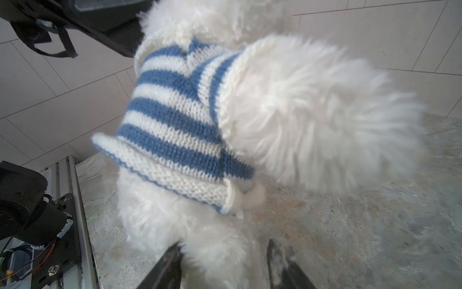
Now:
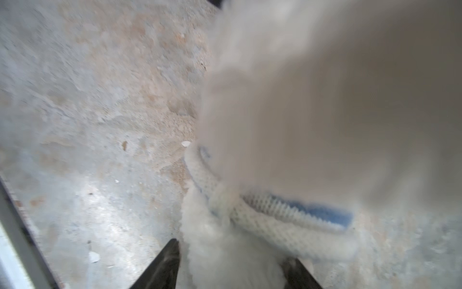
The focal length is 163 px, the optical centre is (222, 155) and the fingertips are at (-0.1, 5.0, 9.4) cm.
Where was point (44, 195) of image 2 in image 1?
[109, 271]
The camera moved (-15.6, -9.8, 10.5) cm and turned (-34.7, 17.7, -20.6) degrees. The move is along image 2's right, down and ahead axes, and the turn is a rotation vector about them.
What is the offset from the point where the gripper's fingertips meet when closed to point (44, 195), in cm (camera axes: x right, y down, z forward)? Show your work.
Same point in image 1: (109, 271)
Lens distortion: small, but non-square pixels can throw off triangulation
Depth ≈ 12.5 cm
Right of the camera ≈ -13.7 cm
Down from the camera ≈ 2.8 cm
From the fingertips = (right, down, depth) - fingertips = (-13.7, 2.8, 12.5) - (-0.1, 5.0, 9.4) = (-13.6, -2.2, 3.1) cm
Would closing now pinch that exact spot? no
